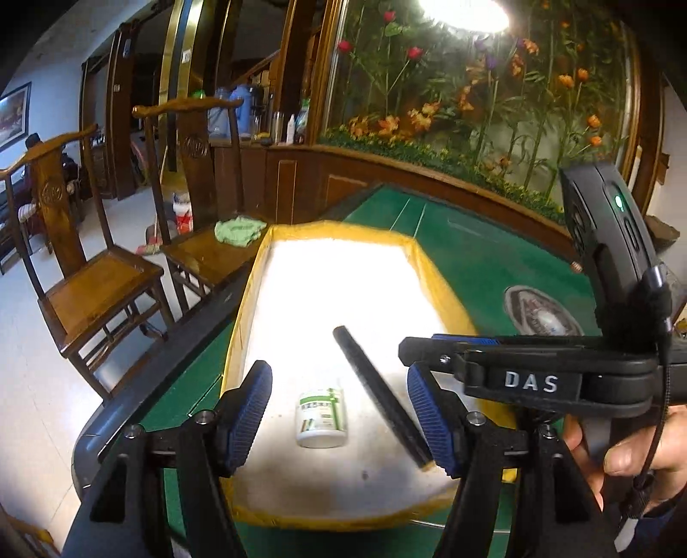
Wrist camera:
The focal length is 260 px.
At what distance from the camera does the small white bottle at (322, 419) appear?
0.151 metres
At what distance from the camera does point (136, 402) appear?
0.141 metres
At what distance from the camera does point (387, 122) appear?
1.126 metres
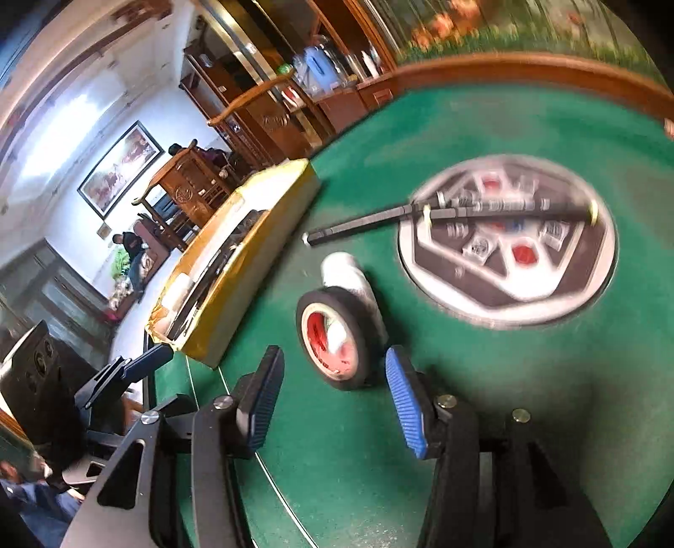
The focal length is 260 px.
At what distance from the camera does the white cylinder at (353, 274) appear?
0.165 metres
At what distance from the camera does point (502, 211) appear?
0.160 metres
At what distance from the camera does point (148, 229) appear?
3.467 metres
